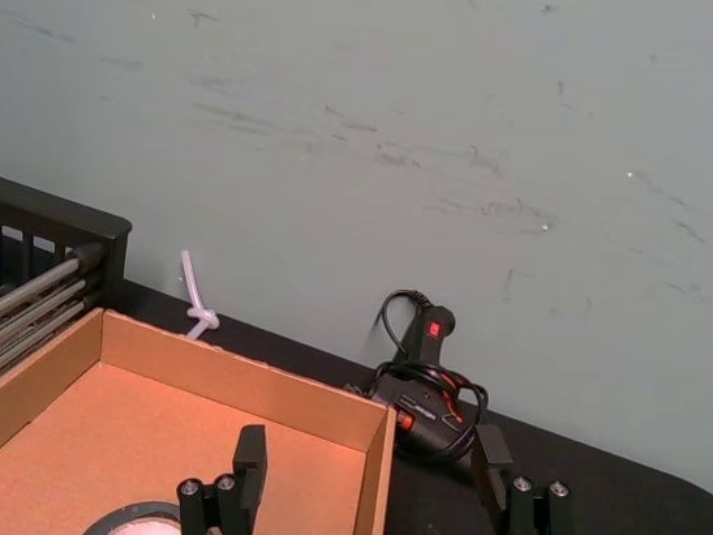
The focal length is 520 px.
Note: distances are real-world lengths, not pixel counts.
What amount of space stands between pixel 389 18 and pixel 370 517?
11.57 inches

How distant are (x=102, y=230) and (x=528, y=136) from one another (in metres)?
0.279

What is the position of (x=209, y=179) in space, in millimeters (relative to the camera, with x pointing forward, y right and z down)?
(393, -112, -67)

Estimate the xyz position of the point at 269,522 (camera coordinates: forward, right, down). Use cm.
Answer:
(26.1, -4.5, 13.3)

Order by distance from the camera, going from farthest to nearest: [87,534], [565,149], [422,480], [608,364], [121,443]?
[608,364] → [565,149] → [422,480] → [121,443] → [87,534]

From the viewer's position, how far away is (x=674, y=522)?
35.3 cm

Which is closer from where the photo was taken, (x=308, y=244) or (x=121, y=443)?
(x=121, y=443)

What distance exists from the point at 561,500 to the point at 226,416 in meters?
0.228

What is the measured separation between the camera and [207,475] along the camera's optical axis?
27.6 cm

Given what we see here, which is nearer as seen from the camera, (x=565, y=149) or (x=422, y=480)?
(x=422, y=480)

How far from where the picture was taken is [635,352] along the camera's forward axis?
0.389 m

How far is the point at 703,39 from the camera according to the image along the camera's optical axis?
311 millimetres

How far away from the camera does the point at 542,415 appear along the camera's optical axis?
0.420 m

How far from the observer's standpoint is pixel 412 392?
1.091ft

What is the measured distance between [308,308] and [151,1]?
246 millimetres

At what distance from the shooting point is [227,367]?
31.9 cm

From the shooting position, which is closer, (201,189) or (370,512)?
(370,512)

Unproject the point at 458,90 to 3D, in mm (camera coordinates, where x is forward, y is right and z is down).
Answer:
(341, 67, -116)

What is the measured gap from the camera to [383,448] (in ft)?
0.918

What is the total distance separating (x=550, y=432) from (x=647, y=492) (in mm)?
77

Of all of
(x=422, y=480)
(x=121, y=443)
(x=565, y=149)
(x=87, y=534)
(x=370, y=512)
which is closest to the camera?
(x=87, y=534)

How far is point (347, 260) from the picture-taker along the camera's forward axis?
0.395 metres

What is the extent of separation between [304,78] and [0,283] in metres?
0.249
